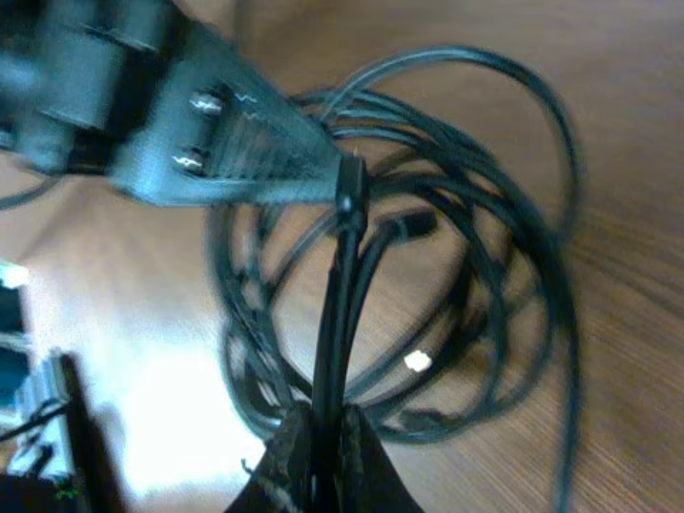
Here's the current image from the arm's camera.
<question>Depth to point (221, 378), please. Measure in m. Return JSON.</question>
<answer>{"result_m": 0.342}</answer>
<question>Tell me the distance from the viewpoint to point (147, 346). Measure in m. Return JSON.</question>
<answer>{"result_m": 0.416}</answer>
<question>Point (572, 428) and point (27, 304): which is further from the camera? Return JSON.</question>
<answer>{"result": "point (27, 304)"}</answer>
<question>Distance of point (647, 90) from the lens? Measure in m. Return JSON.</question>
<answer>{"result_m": 0.262}</answer>
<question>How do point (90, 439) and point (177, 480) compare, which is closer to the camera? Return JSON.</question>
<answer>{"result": "point (177, 480)"}</answer>
